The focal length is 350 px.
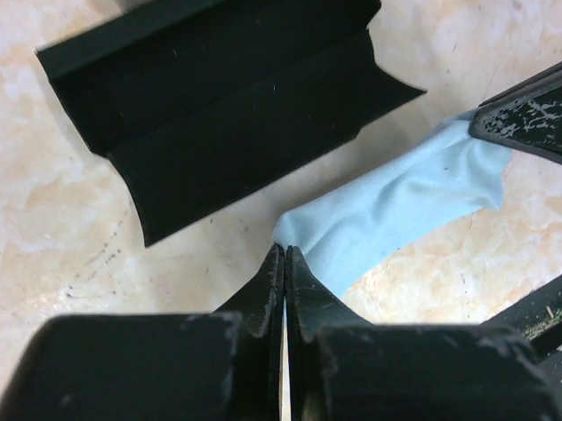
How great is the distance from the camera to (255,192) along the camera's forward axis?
0.193m

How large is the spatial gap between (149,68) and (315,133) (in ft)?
0.308

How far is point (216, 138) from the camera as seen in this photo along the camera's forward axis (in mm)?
182

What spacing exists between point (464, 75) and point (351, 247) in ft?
0.492

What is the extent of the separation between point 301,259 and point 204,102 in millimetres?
108

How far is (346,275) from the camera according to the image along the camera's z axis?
162 millimetres

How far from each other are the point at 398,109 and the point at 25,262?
8.69 inches

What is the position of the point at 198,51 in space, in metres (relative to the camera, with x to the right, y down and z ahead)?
(-0.044, -0.086, 0.187)

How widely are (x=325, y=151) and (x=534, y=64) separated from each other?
0.165 m

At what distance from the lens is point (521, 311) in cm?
22.7

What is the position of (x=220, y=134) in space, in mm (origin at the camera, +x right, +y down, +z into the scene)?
(-31, -40, 183)

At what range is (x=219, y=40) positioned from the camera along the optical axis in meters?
0.189

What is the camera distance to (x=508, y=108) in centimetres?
13.6

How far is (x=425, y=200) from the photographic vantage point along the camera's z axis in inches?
6.30

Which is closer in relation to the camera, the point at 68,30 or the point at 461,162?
the point at 461,162

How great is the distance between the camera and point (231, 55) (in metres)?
0.189

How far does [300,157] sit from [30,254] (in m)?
0.145

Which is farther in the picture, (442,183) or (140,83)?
(140,83)

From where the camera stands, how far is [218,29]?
188mm

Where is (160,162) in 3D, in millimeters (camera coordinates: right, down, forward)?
(-61, -25, 177)

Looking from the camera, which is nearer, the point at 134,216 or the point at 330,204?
the point at 330,204
